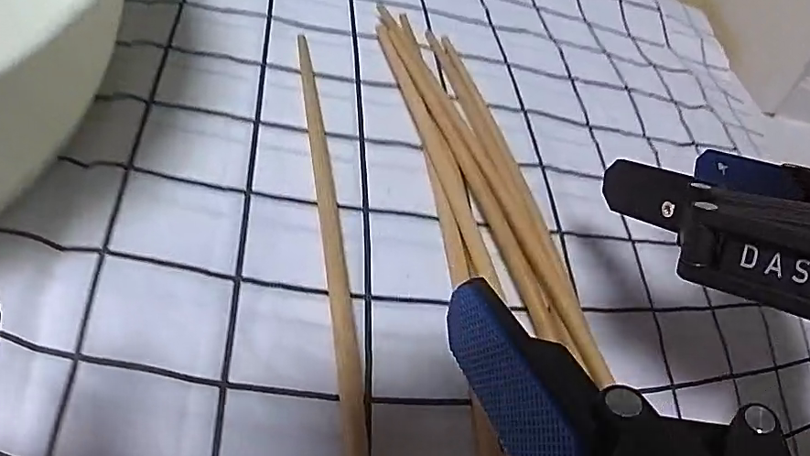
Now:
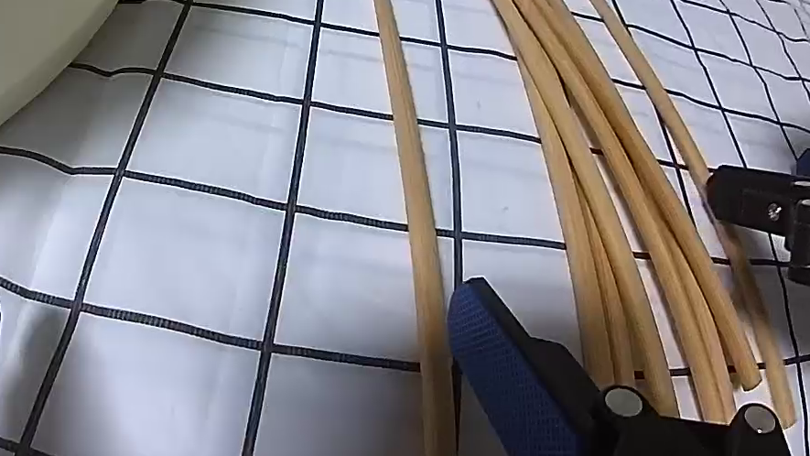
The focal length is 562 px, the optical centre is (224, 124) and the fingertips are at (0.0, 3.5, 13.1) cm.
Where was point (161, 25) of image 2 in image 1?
[128, 122]
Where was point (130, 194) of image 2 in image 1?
[112, 269]
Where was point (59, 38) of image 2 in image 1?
[53, 142]
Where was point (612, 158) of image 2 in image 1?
[498, 230]
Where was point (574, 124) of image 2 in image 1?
[467, 204]
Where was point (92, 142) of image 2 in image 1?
[78, 224]
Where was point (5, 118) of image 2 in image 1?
[6, 204]
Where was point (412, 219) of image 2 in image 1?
[331, 286]
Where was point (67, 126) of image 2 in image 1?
[55, 210]
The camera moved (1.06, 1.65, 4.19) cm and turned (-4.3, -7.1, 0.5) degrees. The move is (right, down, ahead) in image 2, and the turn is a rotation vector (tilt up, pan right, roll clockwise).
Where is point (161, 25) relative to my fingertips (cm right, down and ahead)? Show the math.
In image 1: (128, 122)
Lens distortion: small
With the camera's turn undone = (128, 122) rotated by (4.3, 7.1, -0.5) degrees = (198, 81)
Shift in y = 81 - 25 = 56 px
Pixels from centre = 81 - 124 = -43 px
Depth = (focal length * move down - pixels from centre * move ahead) / shift = (562 * 1.65 - (-43) * 4.19) / 56 = (927.3 - (-180.17)) / 56 = 1107.47 / 56 = 19.8 cm
Right of the camera = (x - centre x) * depth / focal length = (161 - 224) * 19.8 / 562 = -2.2 cm
Down from the camera = (y - centre y) * depth / focal length = (25 - 124) * 19.8 / 562 = -3.5 cm
From the fingertips = (right, down, depth) - fingertips = (-2.2, -3.5, 19.8) - (0.0, 3.5, 13.1) = (-2.2, -7.0, 6.7) cm
Between the fingers? no
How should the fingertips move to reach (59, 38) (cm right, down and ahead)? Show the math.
In image 1: (53, 142)
Lens distortion: small
With the camera's turn undone = (53, 142) rotated by (4.3, 7.1, -0.5) degrees = (127, 101)
Shift in x = 127 - 59 = 68 px
Pixels from centre = 127 - 224 = -97 px
Depth = (focal length * move right - pixels from centre * move ahead) / shift = (562 * 1.06 - (-97) * 4.19) / 68 = (595.72 - (-406.43)) / 68 = 1002.15 / 68 = 14.7 cm
Right of the camera ~ -4.5 cm
Down from the camera ~ -2.3 cm
From the fingertips = (right, down, depth) - fingertips = (-4.5, -2.3, 14.7) - (0.0, 3.5, 13.1) = (-4.5, -5.8, 1.6) cm
Between the fingers? no
